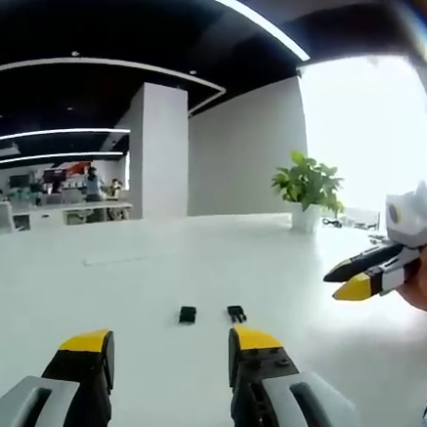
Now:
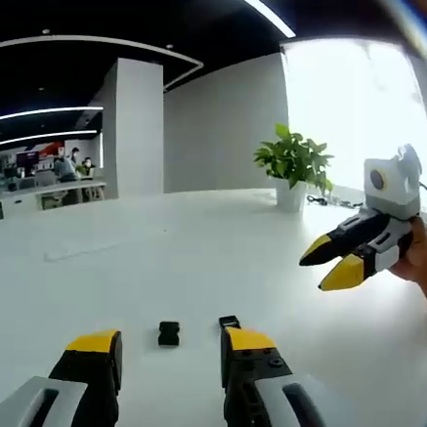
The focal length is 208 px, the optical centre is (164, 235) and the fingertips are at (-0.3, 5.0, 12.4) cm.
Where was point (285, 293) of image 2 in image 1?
[297, 307]
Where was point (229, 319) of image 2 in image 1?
[236, 308]
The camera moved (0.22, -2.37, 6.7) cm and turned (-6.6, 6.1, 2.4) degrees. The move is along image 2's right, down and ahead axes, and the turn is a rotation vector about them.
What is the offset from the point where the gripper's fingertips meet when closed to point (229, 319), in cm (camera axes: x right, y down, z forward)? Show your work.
In image 1: (236, 308)
Lens distortion: large, but it has little effect on this depth
Without the rotation = (236, 308) rotated by (6.6, -6.1, -2.4) degrees = (212, 278)
Disparity in y = 278 - 319 = -41 px
Pixels from centre = 278 - 235 = 43 px
Depth = (focal length * move down - pixels from centre * move ahead) / disparity = (208 * (-2.37) - 43 * 6.7) / (-41) = (-492.96 - 288.1) / (-41) = -781.06 / (-41) = 19.1 cm
Right of the camera: about 6.5 cm
Down from the camera: about 8.4 cm
From the fingertips = (right, down, depth) - fingertips = (6.5, 8.4, 19.1) - (-0.3, 5.0, 12.4) = (6.8, 3.4, 6.7) cm
Would the fingertips close on that exact spot? no
